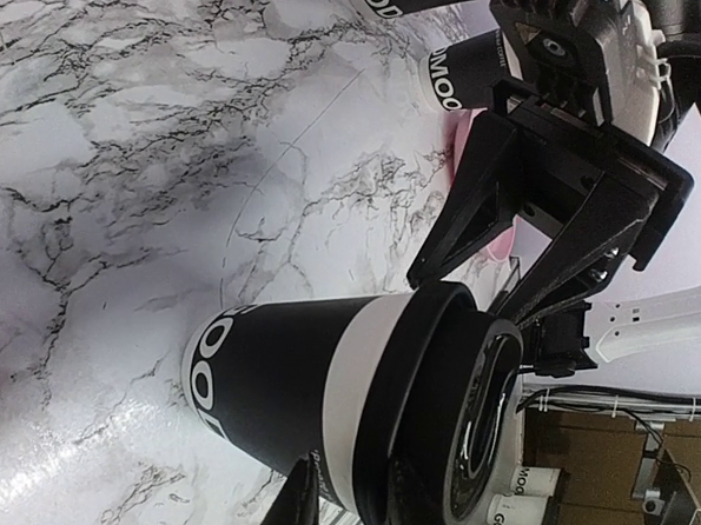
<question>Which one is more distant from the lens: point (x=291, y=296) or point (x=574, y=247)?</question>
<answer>point (x=291, y=296)</answer>
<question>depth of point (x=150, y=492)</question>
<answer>140 millimetres</answer>
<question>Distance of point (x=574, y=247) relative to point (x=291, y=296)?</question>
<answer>145 millimetres</answer>
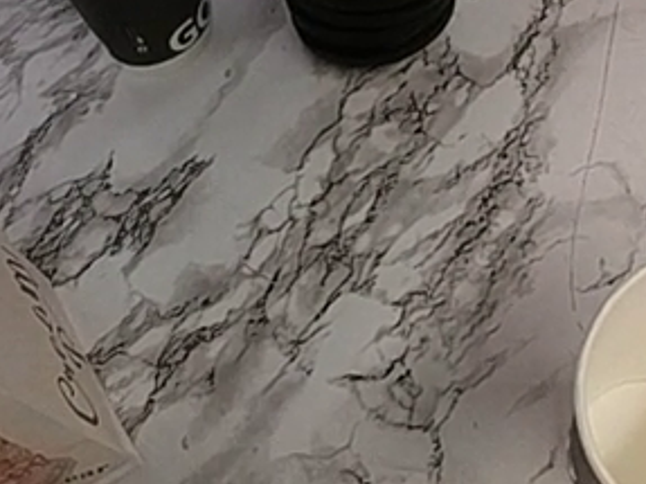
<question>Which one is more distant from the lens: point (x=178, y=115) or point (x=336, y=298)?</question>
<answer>point (x=178, y=115)</answer>
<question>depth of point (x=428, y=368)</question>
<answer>321 millimetres</answer>
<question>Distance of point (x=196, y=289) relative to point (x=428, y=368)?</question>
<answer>114 millimetres</answer>
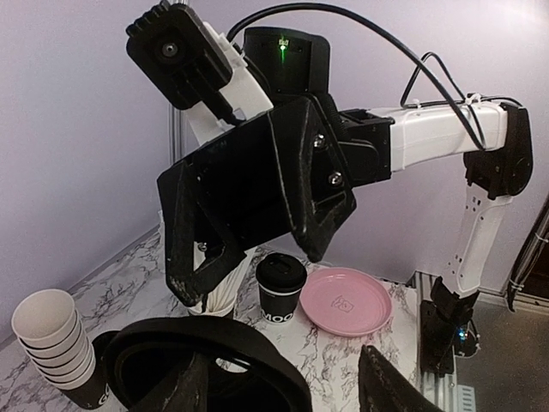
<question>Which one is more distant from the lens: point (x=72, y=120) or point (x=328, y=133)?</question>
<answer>point (x=72, y=120)</answer>
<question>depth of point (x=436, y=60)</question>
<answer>491 millimetres</answer>
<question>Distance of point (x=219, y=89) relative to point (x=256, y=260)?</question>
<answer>593 millimetres</answer>
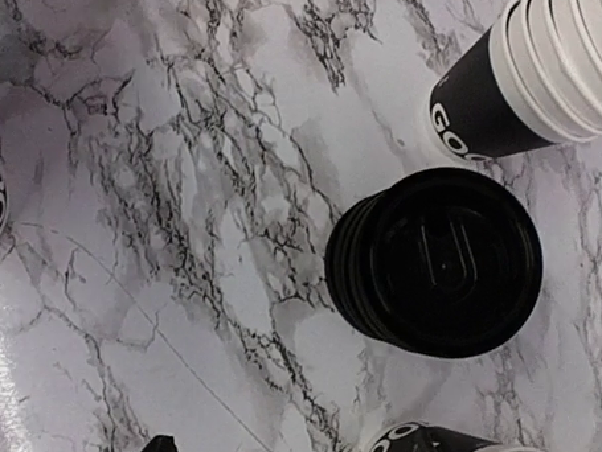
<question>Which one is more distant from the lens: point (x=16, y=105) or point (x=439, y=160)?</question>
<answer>point (x=439, y=160)</answer>
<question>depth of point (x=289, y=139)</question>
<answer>283 millimetres</answer>
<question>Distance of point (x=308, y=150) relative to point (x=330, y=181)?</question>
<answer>24 millimetres</answer>
